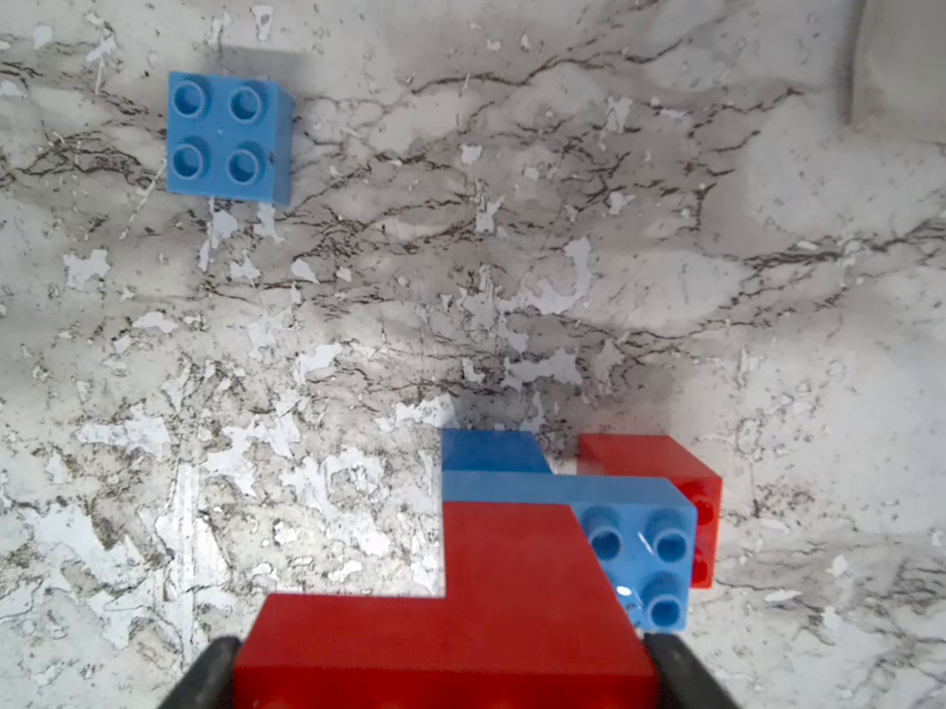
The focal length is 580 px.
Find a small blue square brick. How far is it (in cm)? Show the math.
Location: (229, 114)
Edges: (167, 135), (290, 142)
Size in pixels = √((290 − 167)² + (142 − 135)²) = 123 px
Actual size ≈ 3.5 cm
Distance from the camera = focal length × actual size ÷ size in pixels = 580 × 3.5 ÷ 123 = 16.5 cm
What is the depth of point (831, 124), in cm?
18.4
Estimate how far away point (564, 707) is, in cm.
8.1
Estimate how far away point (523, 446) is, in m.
0.19
